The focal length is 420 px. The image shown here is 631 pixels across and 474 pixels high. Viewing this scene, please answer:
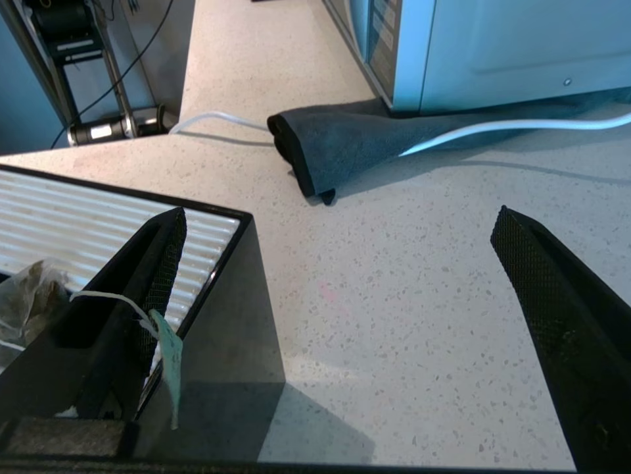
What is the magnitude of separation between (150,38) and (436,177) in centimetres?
123.5

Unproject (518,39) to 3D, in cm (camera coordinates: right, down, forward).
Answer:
(20.1, -19.5, 41.9)

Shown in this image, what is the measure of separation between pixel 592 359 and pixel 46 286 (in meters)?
0.160

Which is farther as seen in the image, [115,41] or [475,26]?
[115,41]

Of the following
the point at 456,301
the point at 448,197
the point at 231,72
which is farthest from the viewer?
the point at 231,72

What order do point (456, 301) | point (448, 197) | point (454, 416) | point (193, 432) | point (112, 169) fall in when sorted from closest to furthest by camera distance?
point (193, 432), point (454, 416), point (456, 301), point (448, 197), point (112, 169)

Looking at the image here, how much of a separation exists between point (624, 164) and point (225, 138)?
0.395 m

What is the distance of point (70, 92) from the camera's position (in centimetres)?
118.6

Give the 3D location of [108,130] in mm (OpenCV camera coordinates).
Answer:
(-546, -282, 1108)

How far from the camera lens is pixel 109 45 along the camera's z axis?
3.777 ft

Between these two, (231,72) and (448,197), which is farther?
(231,72)

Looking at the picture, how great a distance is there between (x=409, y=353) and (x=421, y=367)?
0.038 feet

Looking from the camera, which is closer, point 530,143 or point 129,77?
point 530,143

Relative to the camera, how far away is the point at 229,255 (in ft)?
0.517

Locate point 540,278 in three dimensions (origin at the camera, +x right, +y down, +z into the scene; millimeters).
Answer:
(53, 10, 99)

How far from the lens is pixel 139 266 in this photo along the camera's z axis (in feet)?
0.301

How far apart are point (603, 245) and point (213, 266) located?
32.0 cm

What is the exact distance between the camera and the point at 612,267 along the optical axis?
0.320m

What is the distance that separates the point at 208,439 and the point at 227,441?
0.081 feet

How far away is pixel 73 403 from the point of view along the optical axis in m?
0.063

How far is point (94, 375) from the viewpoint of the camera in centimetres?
6.9

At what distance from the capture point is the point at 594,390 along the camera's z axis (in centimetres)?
7.8

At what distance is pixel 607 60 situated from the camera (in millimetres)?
447
